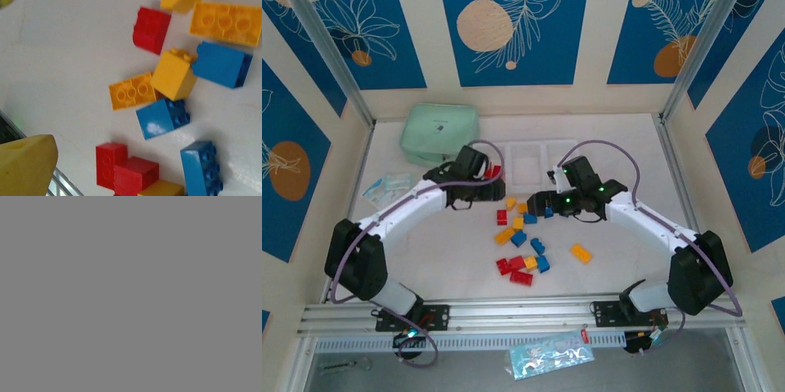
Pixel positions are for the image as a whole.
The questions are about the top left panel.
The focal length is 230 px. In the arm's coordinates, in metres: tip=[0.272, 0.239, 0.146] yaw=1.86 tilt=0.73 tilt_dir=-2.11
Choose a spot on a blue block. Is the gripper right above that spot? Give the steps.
Blue block: pixel (221, 65)
Going straight down, the gripper lands at: (243, 108)
Offset right in the image ≈ -0.010 m
Offset up in the image ≈ 0.039 m
Image right, in the arm's axes = (cos(yaw), sin(yaw)) = (cos(1.86), sin(1.86)) = (-0.285, 0.958)
Image up, in the arm's axes = (-sin(yaw), cos(yaw)) = (-0.958, -0.285)
Move = offset right · image right + offset up · image up = -0.010 · (-0.285, 0.958) + 0.039 · (-0.958, -0.285) = (-0.035, -0.021) m
New position = tip + move = (0.272, 0.239) + (-0.035, -0.021) = (0.237, 0.218) m
Length of the move = √((-0.035)² + (-0.021)²) = 0.041 m
Lined up (within 0.02 m)? 0.041 ≥ 0.02, so no
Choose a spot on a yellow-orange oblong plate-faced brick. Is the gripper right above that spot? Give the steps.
Yellow-orange oblong plate-faced brick: pixel (227, 22)
Going straight down, the gripper lands at: (243, 108)
Offset right in the image ≈ -0.009 m
Offset up in the image ≈ 0.077 m
Image right, in the arm's axes = (cos(yaw), sin(yaw)) = (cos(1.86), sin(1.86)) = (-0.285, 0.958)
Image up, in the arm's axes = (-sin(yaw), cos(yaw)) = (-0.958, -0.285)
Move = offset right · image right + offset up · image up = -0.009 · (-0.285, 0.958) + 0.077 · (-0.958, -0.285) = (-0.071, -0.031) m
New position = tip + move = (0.272, 0.239) + (-0.071, -0.031) = (0.201, 0.208) m
Length of the move = √((-0.071)² + (-0.031)²) = 0.077 m
Lined up (within 0.02 m)? 0.077 ≥ 0.02, so no
